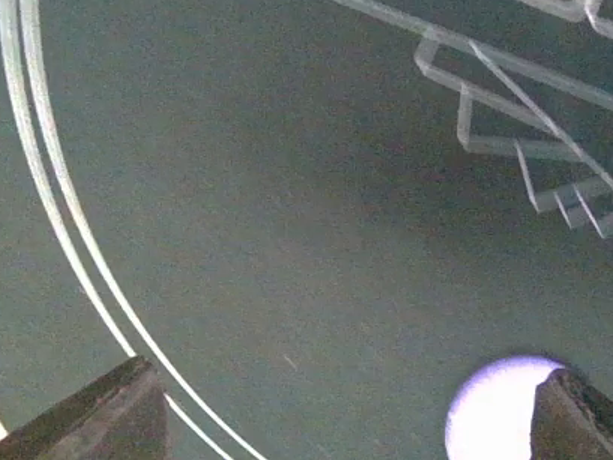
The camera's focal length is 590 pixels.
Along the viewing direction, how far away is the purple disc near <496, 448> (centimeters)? 17.7
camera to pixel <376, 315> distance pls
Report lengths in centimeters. 17.8
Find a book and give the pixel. book not visible
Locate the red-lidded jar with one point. red-lidded jar not found
